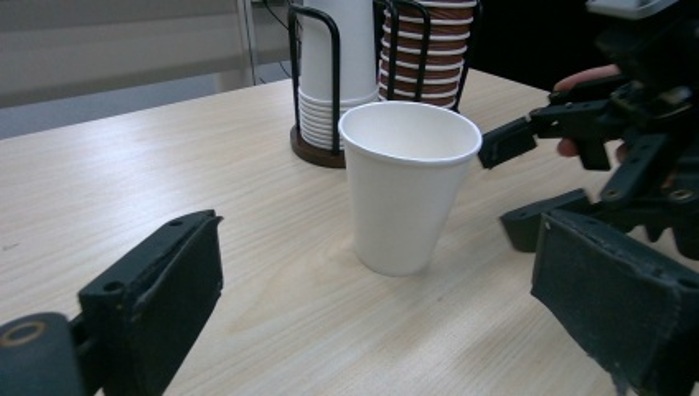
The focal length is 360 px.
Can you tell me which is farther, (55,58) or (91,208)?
(55,58)

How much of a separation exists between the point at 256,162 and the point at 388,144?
15.6 cm

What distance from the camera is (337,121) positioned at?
0.31m

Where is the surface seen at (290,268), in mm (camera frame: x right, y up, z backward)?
(-38, -45, -231)

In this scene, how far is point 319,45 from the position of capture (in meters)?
0.29

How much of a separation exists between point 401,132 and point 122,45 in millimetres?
1420

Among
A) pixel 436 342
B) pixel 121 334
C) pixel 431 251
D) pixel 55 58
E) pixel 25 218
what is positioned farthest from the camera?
pixel 55 58

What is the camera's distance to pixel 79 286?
217 millimetres

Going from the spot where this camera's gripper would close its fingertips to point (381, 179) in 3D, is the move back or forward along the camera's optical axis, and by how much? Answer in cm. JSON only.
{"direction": "forward", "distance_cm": 6.7}

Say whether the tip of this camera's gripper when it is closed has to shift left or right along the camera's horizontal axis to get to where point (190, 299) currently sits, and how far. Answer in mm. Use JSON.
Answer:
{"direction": "left", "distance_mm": 44}

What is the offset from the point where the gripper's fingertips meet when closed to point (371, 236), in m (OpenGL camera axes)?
(0.004, -0.015, -0.100)

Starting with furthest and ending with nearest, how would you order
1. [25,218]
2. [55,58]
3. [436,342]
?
1. [55,58]
2. [25,218]
3. [436,342]

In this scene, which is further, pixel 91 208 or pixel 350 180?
pixel 91 208

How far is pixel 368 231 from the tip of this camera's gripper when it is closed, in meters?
0.10

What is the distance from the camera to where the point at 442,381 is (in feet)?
0.56

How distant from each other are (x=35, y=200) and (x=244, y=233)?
0.599ft

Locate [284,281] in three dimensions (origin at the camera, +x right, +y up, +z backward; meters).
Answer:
(-0.040, -0.051, -0.223)

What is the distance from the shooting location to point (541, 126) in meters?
0.23

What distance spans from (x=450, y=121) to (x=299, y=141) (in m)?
0.17

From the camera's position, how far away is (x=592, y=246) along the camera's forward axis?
73mm

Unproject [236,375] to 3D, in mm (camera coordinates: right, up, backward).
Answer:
(-55, -86, -174)

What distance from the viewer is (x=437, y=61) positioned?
0.34 metres

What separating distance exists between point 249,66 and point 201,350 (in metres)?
1.58

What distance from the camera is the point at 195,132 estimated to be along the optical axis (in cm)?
39.0

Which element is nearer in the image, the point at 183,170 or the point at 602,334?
the point at 602,334

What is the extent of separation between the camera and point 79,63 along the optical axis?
121.2 cm

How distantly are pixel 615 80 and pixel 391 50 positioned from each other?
169 mm
